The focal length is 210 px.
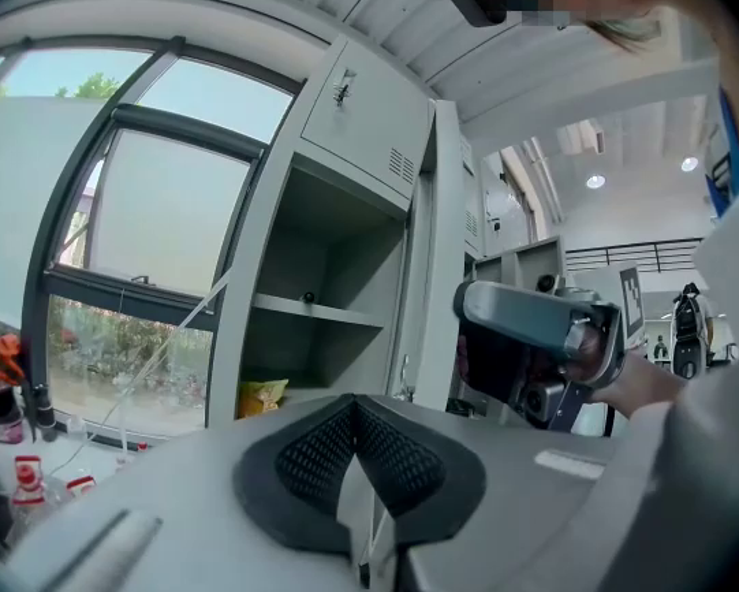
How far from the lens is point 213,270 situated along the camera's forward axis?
784 millimetres

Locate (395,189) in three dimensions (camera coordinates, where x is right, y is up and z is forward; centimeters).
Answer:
(5.3, 20.9, 37.8)

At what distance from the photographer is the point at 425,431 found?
0.06 m

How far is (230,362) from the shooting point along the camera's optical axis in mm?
207

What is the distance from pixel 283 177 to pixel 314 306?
0.20 meters

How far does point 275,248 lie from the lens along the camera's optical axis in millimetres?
616

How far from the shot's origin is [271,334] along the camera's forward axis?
607 millimetres

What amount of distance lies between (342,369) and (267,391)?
0.22m

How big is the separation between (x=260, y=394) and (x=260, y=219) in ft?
0.96

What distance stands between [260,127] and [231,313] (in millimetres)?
1231

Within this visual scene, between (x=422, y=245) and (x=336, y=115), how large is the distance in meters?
0.29

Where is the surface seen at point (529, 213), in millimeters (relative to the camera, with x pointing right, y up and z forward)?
(4261, 2155, 4559)

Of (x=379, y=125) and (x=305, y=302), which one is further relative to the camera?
(x=379, y=125)

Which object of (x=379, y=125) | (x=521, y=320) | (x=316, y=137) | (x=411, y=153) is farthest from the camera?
(x=411, y=153)

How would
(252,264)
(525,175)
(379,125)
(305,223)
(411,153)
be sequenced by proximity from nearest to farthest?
1. (252,264)
2. (379,125)
3. (411,153)
4. (305,223)
5. (525,175)

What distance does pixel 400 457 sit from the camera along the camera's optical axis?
0.07 m

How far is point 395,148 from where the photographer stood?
0.39 m

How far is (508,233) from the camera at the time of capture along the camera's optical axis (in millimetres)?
794

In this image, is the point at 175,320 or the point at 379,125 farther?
the point at 175,320

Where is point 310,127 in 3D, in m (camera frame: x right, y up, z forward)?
(-0.091, 0.274, 0.272)

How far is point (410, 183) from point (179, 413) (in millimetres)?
1423

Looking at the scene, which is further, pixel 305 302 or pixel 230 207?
pixel 230 207

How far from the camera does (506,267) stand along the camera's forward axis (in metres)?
0.47
